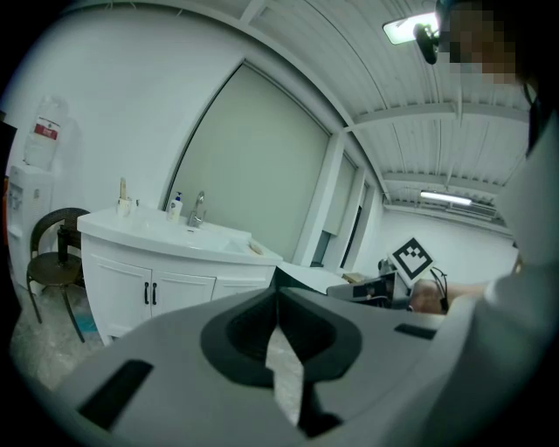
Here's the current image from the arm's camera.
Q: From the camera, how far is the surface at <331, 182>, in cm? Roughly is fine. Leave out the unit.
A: 174
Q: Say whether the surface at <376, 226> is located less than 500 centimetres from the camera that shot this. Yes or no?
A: yes
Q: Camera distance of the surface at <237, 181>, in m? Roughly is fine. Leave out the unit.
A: 1.15
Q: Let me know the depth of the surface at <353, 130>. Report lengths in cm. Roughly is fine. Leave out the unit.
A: 166
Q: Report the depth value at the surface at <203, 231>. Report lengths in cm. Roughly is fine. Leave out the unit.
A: 83
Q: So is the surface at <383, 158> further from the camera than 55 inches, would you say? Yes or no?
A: yes
